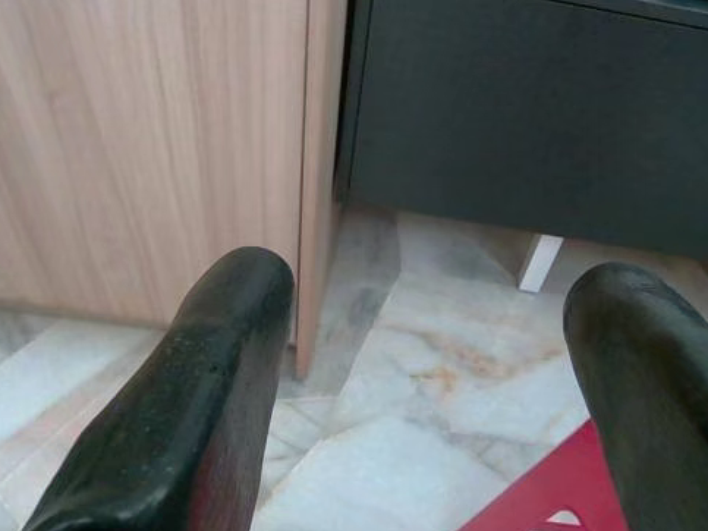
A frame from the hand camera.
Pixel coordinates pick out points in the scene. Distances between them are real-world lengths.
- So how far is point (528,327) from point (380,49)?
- ~559 mm
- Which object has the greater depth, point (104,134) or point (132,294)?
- point (132,294)
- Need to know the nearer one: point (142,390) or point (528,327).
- point (142,390)
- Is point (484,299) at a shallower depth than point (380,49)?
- no
